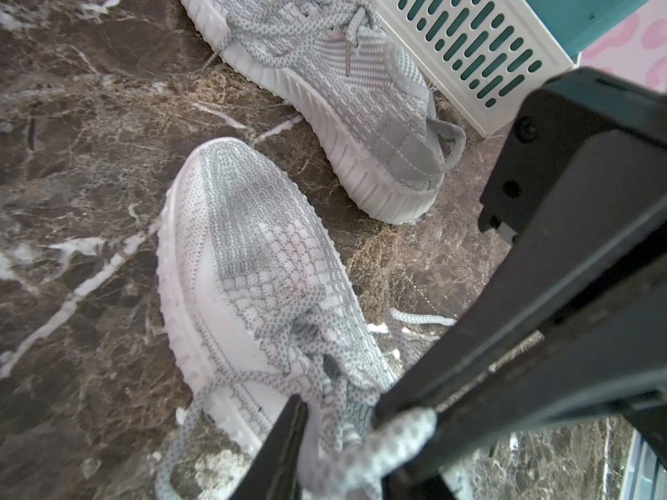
- Please report the distance between the lens and the spot at pixel x=310, y=331.
- about 5.2 inches
- How much greater is the camera distance to the spot at pixel x=436, y=337 than to the spot at pixel x=129, y=86?
- about 1.6 inches
- depth of the spot at pixel x=416, y=23
- about 10.0 inches
